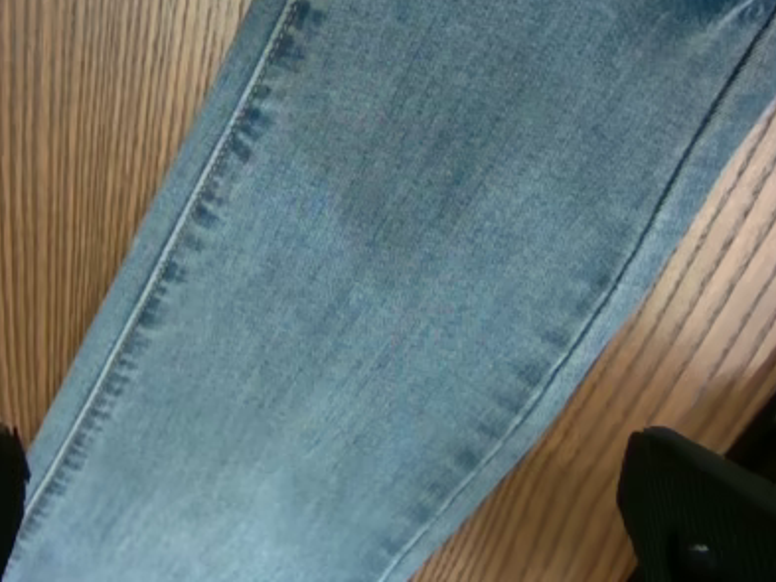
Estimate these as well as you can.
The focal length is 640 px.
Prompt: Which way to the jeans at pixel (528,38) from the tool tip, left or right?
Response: Going by the photo, right.

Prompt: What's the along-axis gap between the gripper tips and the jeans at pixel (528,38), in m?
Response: 0.111 m forward.

